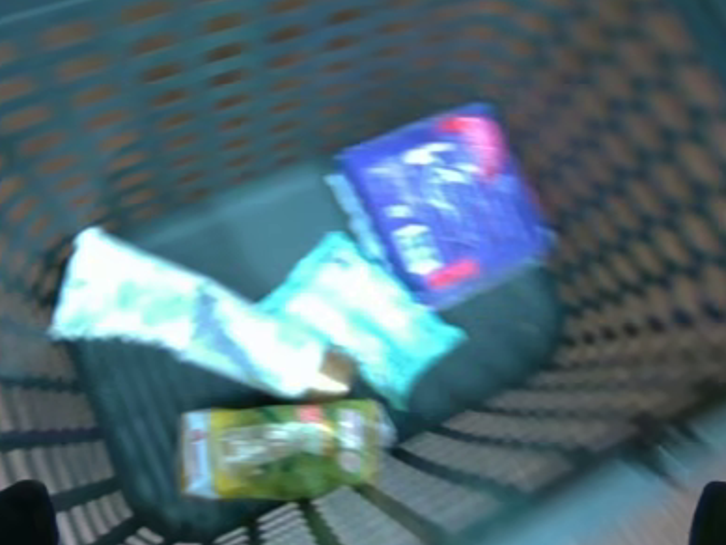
With respect to the pale green plastic packet, the grey plastic basket at <10, 105> is positioned to the left in the frame.
The pale green plastic packet is the target; the vertical direction the grey plastic basket at <10, 105> needs to travel in the image is down.
Pushing the pale green plastic packet to the grey plastic basket at <10, 105> moves it, in depth from the camera, closer
